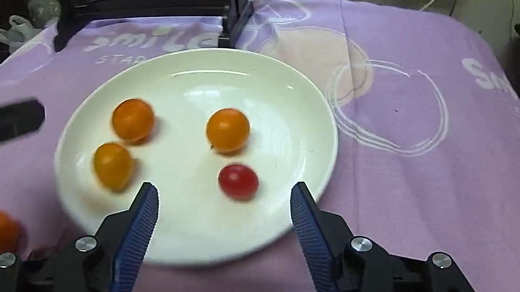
<question>Is the small red tomato at pixel (237,181) more likely than the plate at pixel (292,143) to fit entirely within the robot hand? Return JSON.</question>
<answer>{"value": "yes"}</answer>
<question>Sharing only one half of the picture, left or right, which half would mostly show the purple cloth at pixel (443,164)? Return JSON.</question>
<answer>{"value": "right"}</answer>
